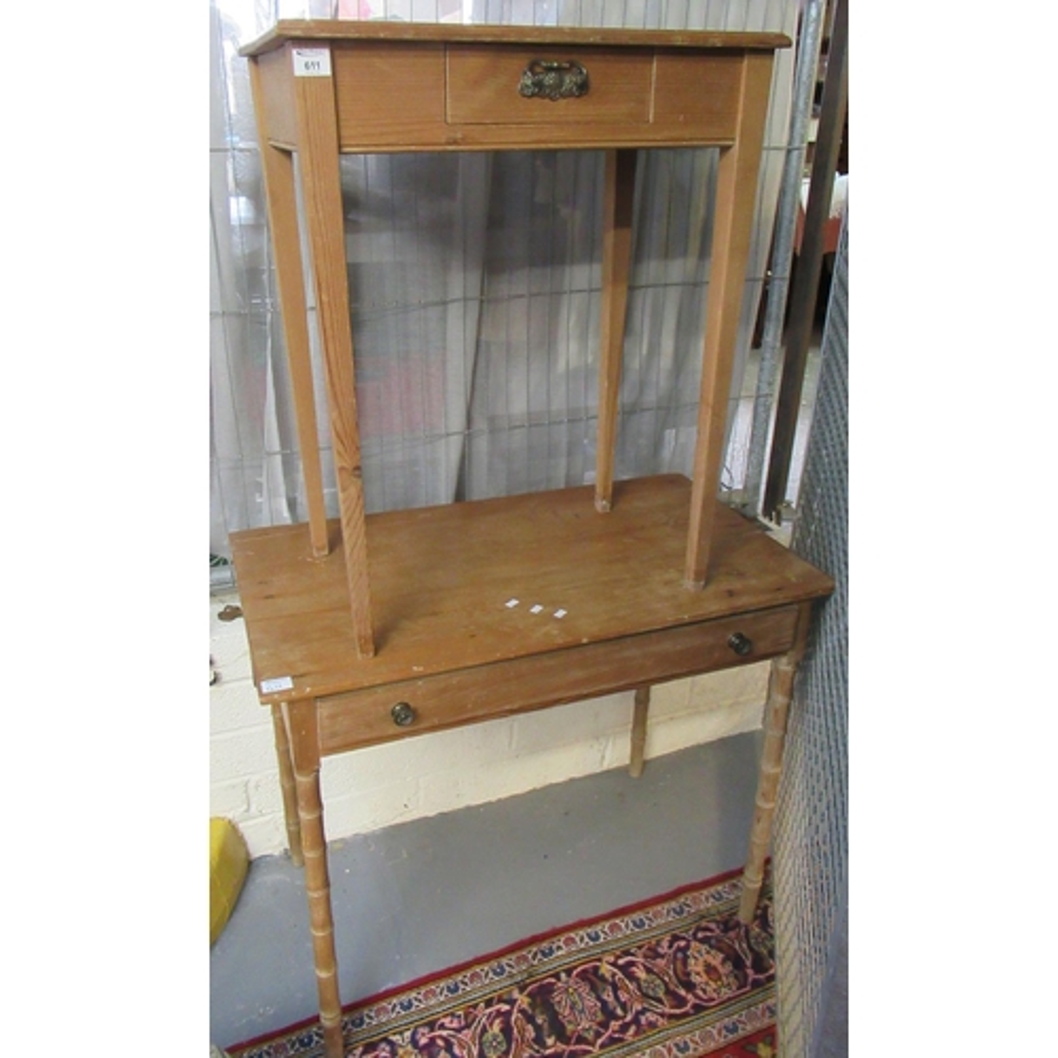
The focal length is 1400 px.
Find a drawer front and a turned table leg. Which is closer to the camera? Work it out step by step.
Drawer front: at (549, 678), depth ≈ 227.4 cm
Turned table leg: at (769, 767), depth ≈ 260.5 cm
Depths: 227.4 < 260.5
Answer: drawer front
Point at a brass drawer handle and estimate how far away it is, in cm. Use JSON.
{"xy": [553, 81], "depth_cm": 199.1}
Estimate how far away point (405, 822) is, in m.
2.980
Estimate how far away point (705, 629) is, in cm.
236.1
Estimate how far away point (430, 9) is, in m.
2.392
